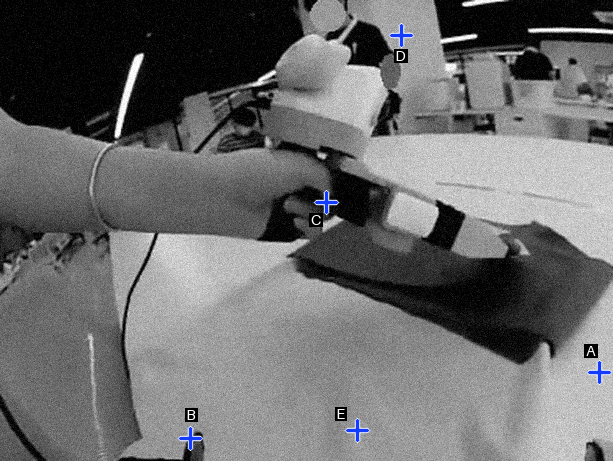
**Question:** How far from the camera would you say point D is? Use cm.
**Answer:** 279.6

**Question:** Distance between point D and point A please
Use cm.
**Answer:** 340.8

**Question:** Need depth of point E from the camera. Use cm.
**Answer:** 16.6

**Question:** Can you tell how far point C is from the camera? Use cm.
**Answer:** 22.7

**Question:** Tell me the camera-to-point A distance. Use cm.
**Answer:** 13.7

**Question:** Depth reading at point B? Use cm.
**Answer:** 8.6

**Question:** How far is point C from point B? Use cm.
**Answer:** 17.1

